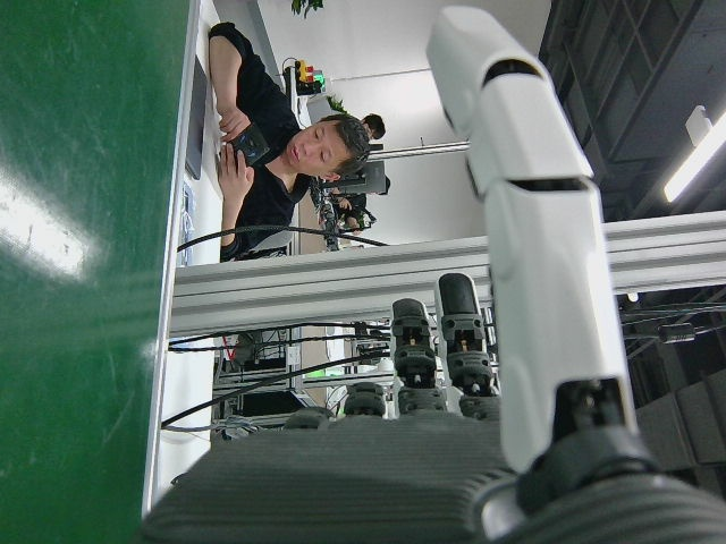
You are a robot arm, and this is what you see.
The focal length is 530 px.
point column 224, row 279 distance from lens:
47.8cm
distance camera to point column 43, row 520:
19.9cm
closer to viewer point column 479, row 441 vs point column 132, row 508:
point column 479, row 441
point column 92, row 118 depth:
26.2cm
larger camera distance point column 135, row 232 or point column 498, row 207:
point column 135, row 232
est. distance point column 132, row 508 to point column 479, row 441:
25.0cm
